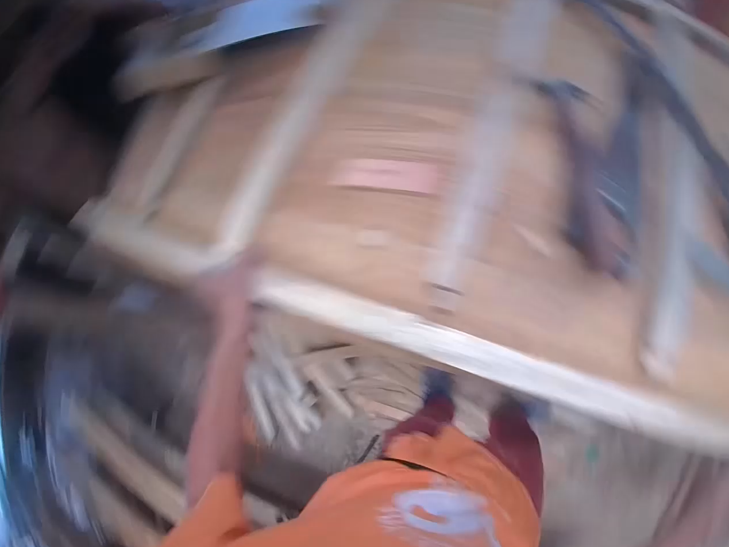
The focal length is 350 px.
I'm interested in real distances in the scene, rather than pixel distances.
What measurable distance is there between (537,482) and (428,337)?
0.511 m

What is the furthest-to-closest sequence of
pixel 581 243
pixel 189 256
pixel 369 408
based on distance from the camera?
pixel 369 408
pixel 189 256
pixel 581 243

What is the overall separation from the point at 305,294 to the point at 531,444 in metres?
0.754

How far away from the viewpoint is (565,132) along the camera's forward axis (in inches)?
16.26

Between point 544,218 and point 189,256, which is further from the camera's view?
point 189,256

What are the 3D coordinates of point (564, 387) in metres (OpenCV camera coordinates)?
(0.217, 0.125, 0.328)

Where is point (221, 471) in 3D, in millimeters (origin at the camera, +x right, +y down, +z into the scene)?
(-174, 221, 338)

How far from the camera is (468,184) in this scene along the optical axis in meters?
0.419

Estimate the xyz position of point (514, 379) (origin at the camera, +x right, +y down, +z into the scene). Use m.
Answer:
(0.162, 0.115, 0.348)

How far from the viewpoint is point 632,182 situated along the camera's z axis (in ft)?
1.231

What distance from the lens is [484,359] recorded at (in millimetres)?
364

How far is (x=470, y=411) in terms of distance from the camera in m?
1.403

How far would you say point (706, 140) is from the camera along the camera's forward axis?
1.003ft

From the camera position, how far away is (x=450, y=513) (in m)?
0.310

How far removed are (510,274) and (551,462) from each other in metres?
1.284

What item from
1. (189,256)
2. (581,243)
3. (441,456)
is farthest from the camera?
(189,256)

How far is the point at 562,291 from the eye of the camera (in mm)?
379

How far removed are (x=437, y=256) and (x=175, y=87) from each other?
0.663 m

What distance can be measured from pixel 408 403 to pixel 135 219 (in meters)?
1.235

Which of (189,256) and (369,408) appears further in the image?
(369,408)

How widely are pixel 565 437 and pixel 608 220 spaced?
1.195 meters

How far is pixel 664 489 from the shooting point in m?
0.973
